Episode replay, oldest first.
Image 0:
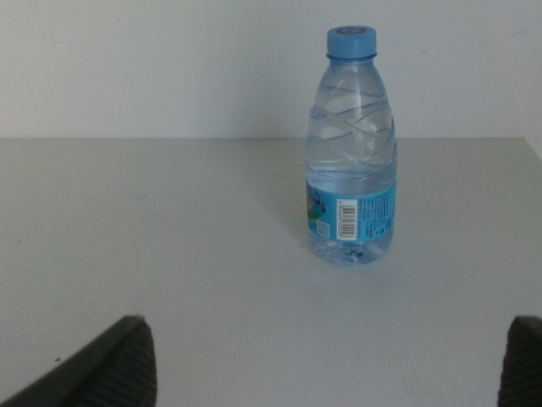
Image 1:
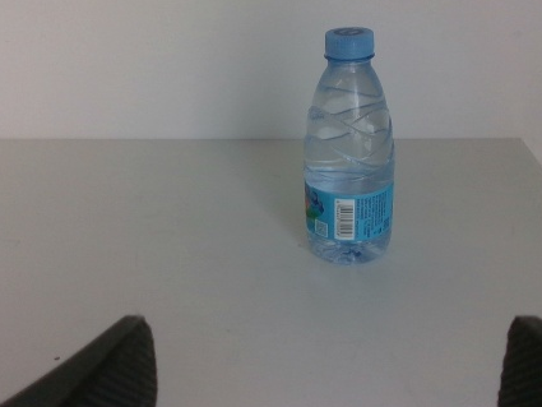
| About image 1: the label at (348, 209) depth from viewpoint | 382 millimetres |
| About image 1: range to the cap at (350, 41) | 346 millimetres |
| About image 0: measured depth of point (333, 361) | 334 millimetres |
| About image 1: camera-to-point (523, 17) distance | 542 millimetres |
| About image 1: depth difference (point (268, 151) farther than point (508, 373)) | 502 millimetres |
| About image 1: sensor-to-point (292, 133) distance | 632 millimetres |
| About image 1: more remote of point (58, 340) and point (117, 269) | point (117, 269) |
